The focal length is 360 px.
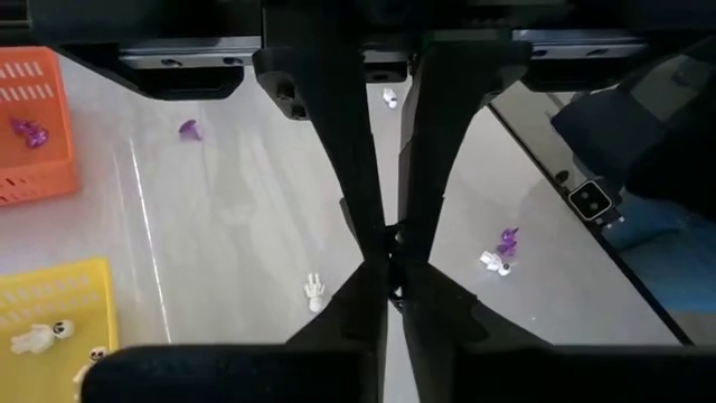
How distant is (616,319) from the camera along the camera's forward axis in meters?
0.418

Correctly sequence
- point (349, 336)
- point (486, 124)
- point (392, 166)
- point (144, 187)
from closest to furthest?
point (349, 336) < point (144, 187) < point (392, 166) < point (486, 124)

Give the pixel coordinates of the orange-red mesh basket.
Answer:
[28,95]

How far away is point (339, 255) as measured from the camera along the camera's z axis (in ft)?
1.224

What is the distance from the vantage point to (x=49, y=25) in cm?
8.5

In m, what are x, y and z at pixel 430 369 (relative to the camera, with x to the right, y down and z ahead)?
(0.014, 0.033, 0.073)

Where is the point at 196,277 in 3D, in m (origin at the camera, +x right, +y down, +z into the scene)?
(-0.148, 0.065, 0.325)

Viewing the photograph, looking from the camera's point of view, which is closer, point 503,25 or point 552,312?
point 503,25

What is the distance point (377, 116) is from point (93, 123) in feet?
1.094

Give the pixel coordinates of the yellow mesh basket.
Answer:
(50, 302)

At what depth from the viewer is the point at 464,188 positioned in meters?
0.471

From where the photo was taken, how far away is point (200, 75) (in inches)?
4.92

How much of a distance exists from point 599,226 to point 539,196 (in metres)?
0.084

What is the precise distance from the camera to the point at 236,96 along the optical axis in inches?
17.98

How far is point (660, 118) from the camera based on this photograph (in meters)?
1.167

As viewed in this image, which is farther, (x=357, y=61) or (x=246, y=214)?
(x=246, y=214)

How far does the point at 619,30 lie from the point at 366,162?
87 millimetres

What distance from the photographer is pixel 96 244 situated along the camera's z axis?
318 millimetres

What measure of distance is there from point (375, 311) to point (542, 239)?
450 millimetres
